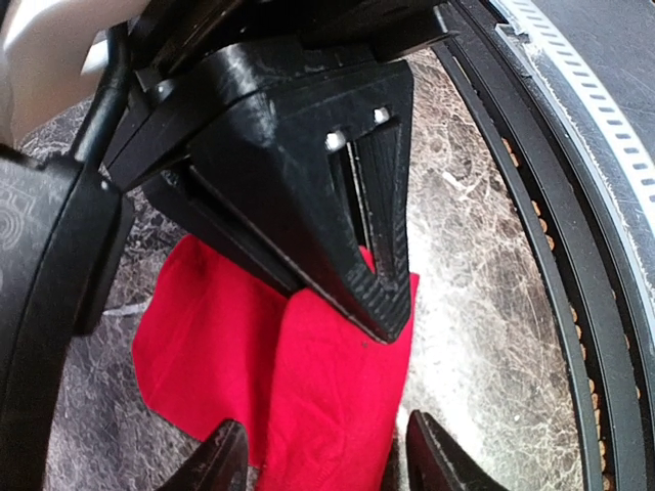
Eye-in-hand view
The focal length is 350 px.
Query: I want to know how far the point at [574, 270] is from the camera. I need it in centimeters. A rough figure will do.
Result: 13 cm, roughly.
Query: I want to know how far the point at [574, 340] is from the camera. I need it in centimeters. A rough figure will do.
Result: Depth: 11 cm.
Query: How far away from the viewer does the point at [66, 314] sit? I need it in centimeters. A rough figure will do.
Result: Its depth is about 3 cm.
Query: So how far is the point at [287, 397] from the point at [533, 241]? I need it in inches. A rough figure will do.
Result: My estimate is 5 in.
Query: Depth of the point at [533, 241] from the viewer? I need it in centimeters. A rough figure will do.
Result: Around 13 cm.
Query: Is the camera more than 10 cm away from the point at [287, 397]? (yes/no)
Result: no
